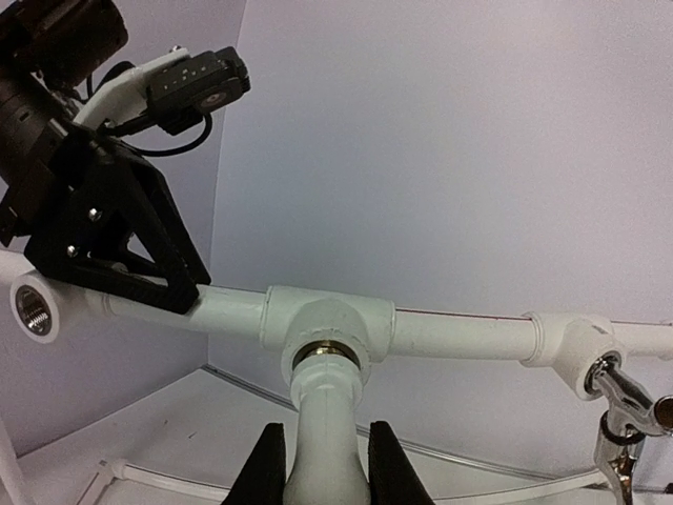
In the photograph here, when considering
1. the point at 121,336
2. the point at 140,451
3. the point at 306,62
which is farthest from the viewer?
the point at 306,62

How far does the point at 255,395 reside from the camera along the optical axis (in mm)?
739

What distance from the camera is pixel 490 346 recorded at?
6.92 inches

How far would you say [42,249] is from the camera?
0.440 feet

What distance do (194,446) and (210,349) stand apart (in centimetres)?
31.1

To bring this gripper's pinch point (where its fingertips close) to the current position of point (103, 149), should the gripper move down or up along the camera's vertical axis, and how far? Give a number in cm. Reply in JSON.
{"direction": "up", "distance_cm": 9.9}

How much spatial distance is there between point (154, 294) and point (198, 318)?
2.6 cm

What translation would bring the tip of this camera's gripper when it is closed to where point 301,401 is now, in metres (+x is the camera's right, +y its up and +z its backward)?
(-0.012, 0.001, -0.022)

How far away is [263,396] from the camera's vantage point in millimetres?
738

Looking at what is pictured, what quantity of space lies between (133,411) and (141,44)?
2.218 ft

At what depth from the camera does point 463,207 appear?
56.7 centimetres

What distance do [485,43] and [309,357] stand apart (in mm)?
615

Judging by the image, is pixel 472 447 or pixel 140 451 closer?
pixel 140 451

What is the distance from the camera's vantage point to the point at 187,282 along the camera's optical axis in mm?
163

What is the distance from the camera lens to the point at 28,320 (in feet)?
0.465

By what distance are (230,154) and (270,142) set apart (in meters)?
0.105

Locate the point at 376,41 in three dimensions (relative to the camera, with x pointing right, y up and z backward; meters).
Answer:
(0.088, 0.391, -0.586)

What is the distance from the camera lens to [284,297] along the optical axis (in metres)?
0.174

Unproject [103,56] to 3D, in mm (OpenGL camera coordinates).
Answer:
(-144, 126, -176)

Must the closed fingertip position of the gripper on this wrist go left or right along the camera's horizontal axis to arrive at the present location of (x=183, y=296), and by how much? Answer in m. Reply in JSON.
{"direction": "left", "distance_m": 0.072}

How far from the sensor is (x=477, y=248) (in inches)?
22.24

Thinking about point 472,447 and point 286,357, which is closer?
point 286,357

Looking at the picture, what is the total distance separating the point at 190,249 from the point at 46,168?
93 millimetres

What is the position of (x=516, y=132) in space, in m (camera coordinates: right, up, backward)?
(0.306, 0.198, -0.514)

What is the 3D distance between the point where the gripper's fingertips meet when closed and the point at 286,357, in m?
0.057

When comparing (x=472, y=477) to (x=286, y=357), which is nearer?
(x=286, y=357)

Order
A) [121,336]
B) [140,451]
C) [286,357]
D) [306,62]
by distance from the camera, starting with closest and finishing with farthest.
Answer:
1. [286,357]
2. [140,451]
3. [121,336]
4. [306,62]
